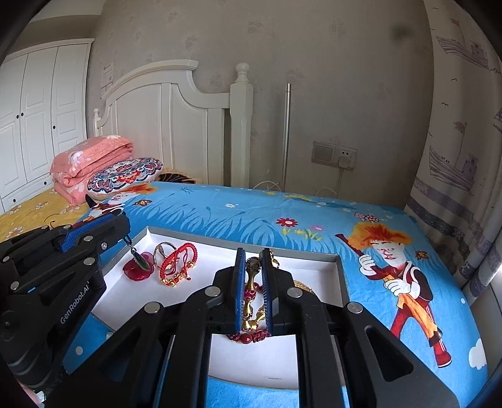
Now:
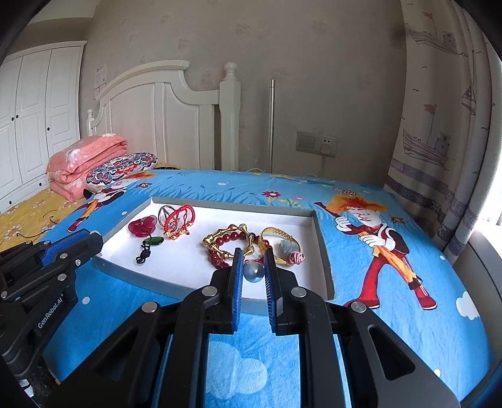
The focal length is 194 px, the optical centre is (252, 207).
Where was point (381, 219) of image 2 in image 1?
[405, 255]
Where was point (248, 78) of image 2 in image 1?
[261, 81]
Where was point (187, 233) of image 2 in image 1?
[188, 278]
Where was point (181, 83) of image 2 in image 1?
[189, 84]
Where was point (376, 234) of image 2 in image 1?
[402, 277]
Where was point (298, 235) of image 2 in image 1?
[317, 284]
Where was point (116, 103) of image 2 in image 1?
[122, 103]
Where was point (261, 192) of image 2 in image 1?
[276, 220]
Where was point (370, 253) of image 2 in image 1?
[394, 305]
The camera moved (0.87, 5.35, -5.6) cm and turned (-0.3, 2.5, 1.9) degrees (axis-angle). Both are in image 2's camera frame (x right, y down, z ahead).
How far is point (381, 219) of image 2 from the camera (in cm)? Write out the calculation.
Same point in image 1: (405, 255)
Lens distortion: too large to triangulate
Estimated depth ≈ 33.8 cm
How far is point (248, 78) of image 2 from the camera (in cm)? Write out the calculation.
Same point in image 1: (261, 81)
Lens distortion: too large to triangulate
Estimated depth ≈ 73.0 cm
